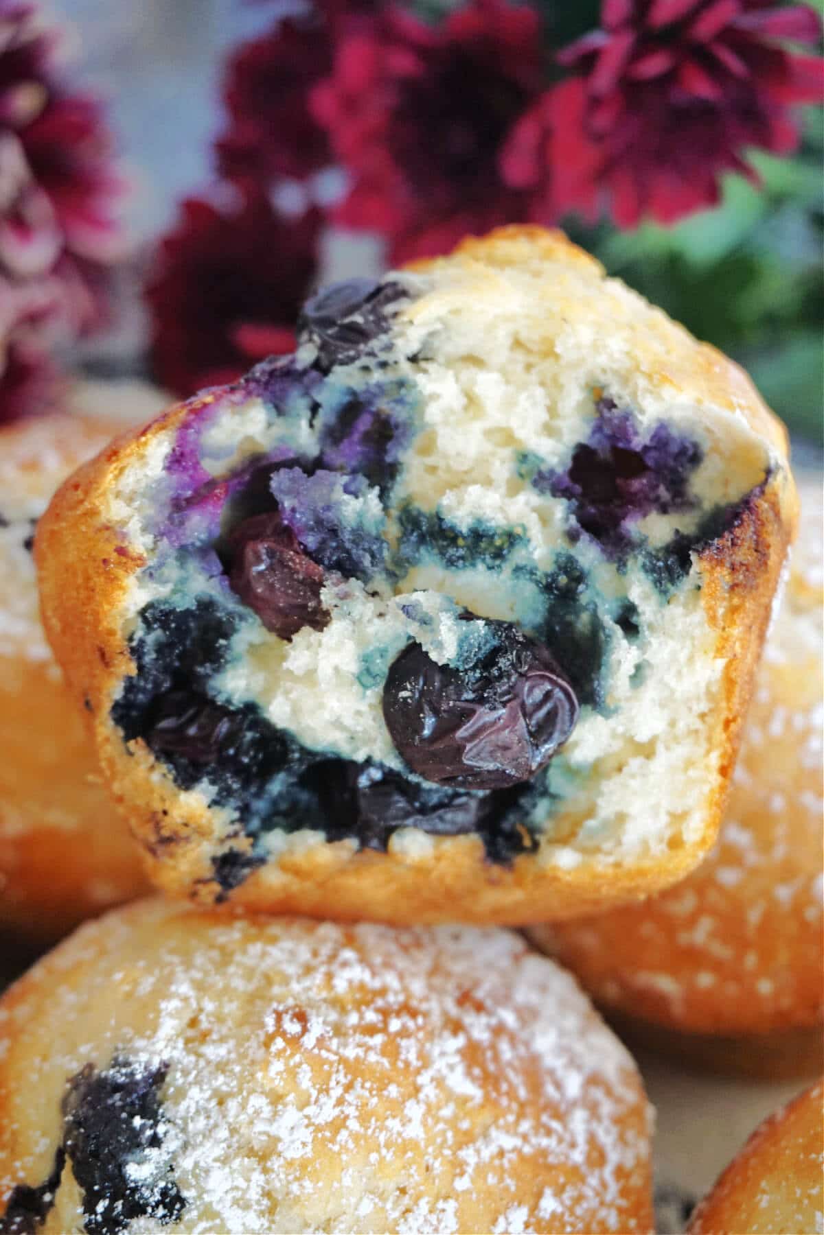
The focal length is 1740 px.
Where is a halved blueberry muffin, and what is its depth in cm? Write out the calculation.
Location: (432, 599)
Edge pixels: (105, 766), (779, 426)
Apparent span = sqrt((779 - 105)^2 + (766 - 426)^2) = 755 px
Physical span ≈ 6.2 cm
Depth = focal length * physical span / apparent span = 1740 * 6.2 / 755 = 14.3 cm
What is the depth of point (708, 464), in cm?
14.3
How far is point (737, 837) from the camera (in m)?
0.168
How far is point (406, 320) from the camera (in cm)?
14.3
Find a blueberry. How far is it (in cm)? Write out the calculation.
Location: (479, 711)
Edge pixels: (388, 724), (576, 702)
Apparent span = sqrt((576 - 388)^2 + (724 - 702)^2) = 189 px
Physical span ≈ 1.5 cm
Depth = focal length * physical span / apparent span = 1740 * 1.5 / 189 = 13.8 cm
